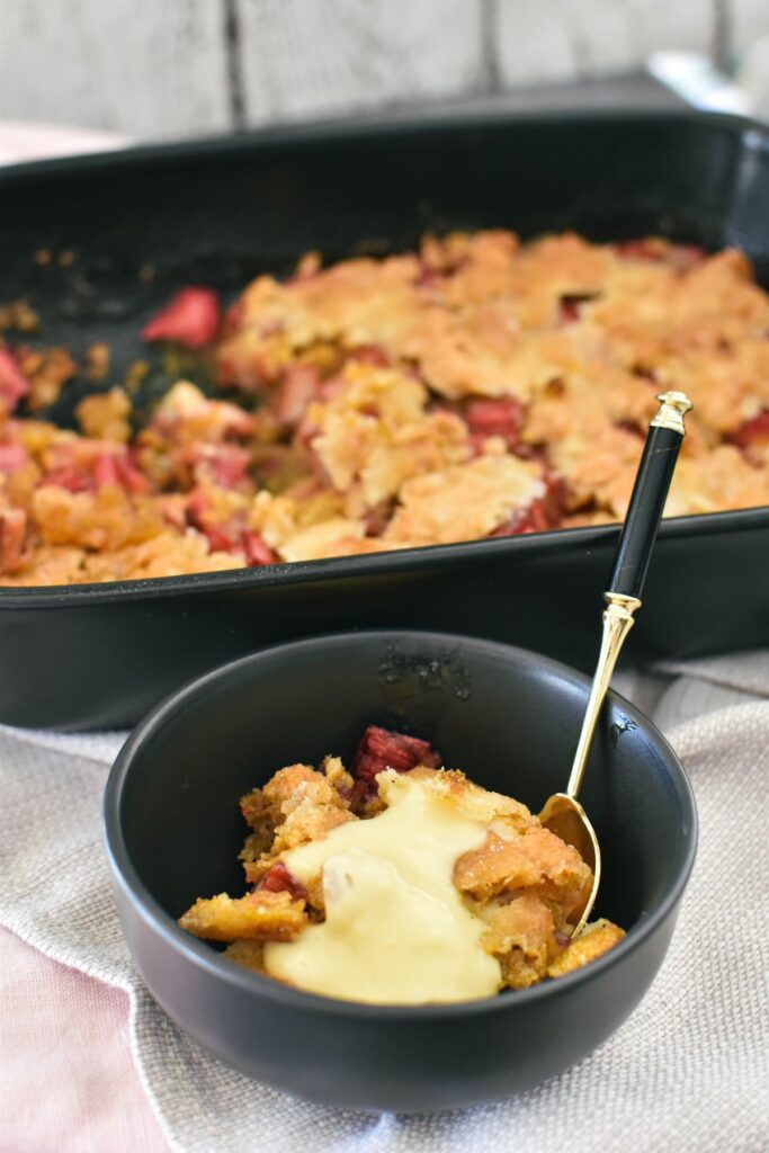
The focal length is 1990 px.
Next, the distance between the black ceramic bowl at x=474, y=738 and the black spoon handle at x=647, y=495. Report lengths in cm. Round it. 8 cm.
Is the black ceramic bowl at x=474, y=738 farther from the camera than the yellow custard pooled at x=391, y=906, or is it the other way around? The black ceramic bowl.
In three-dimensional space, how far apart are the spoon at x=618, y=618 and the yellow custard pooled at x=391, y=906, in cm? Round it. 10 cm.
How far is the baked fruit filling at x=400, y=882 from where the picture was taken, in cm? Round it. 45 cm.
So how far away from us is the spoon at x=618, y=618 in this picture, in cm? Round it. 50 cm.
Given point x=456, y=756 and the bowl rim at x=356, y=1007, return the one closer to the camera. The bowl rim at x=356, y=1007.
